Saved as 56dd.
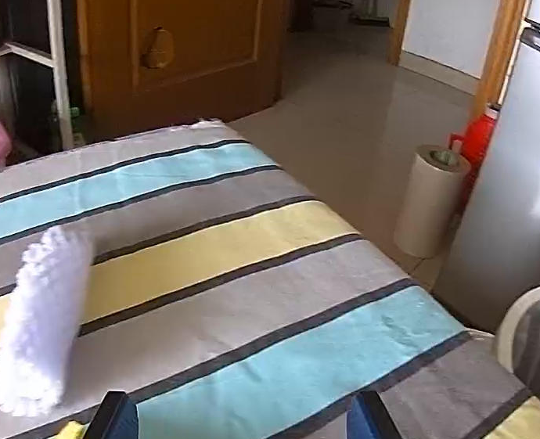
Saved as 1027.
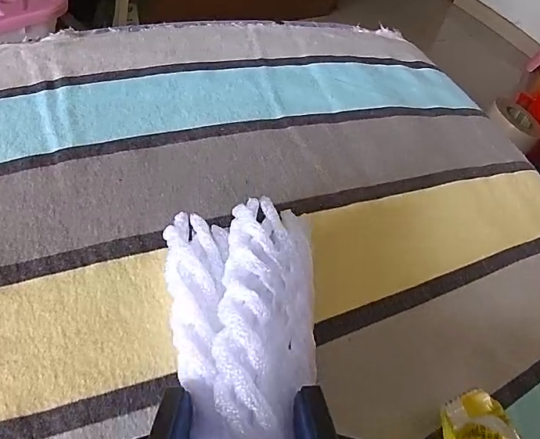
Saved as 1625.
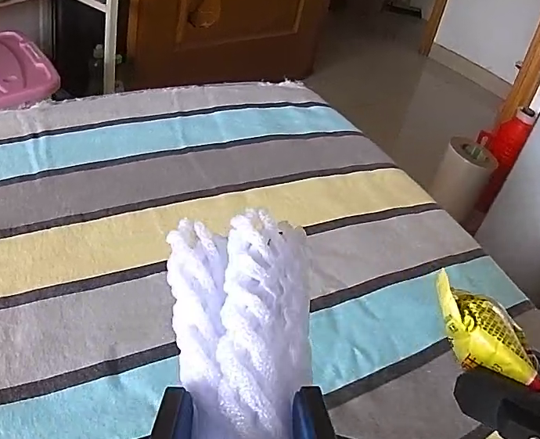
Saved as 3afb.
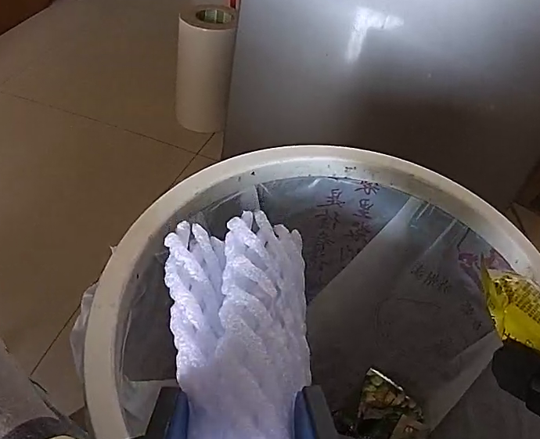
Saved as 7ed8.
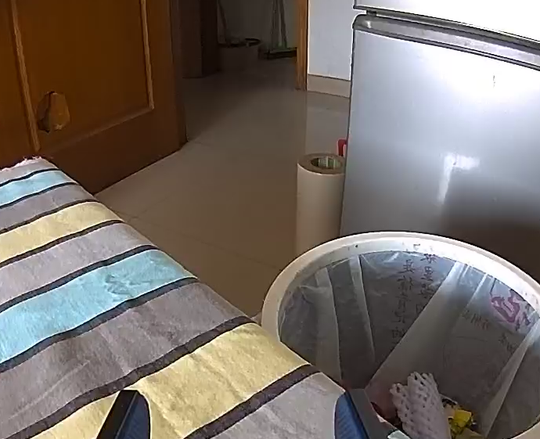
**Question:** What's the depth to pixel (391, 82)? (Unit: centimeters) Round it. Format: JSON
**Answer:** {"answer_cm": 75}

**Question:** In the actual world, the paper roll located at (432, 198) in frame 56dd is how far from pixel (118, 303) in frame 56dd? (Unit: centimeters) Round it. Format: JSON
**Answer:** {"answer_cm": 91}

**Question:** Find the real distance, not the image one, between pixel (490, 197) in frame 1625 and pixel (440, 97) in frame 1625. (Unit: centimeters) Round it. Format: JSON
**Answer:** {"answer_cm": 109}

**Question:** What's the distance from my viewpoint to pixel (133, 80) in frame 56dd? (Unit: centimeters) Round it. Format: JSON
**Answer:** {"answer_cm": 125}

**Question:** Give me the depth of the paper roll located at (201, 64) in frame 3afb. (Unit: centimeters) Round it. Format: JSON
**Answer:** {"answer_cm": 88}

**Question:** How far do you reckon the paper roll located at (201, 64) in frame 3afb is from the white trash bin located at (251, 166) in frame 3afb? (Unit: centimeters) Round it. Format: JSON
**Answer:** {"answer_cm": 69}

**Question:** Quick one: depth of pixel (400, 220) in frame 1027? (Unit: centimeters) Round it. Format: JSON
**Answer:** {"answer_cm": 20}

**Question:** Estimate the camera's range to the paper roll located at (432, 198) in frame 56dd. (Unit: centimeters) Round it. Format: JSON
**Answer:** {"answer_cm": 104}

